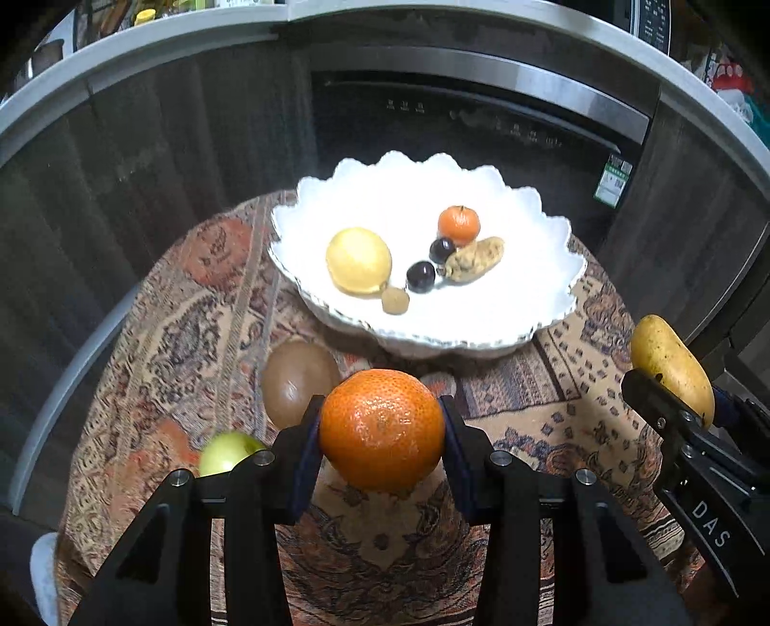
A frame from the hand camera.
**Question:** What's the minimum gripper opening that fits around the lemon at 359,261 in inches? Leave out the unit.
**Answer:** 2.1

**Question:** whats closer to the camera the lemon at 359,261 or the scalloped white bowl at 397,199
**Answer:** lemon

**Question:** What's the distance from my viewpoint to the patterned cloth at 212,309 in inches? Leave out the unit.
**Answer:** 10.2

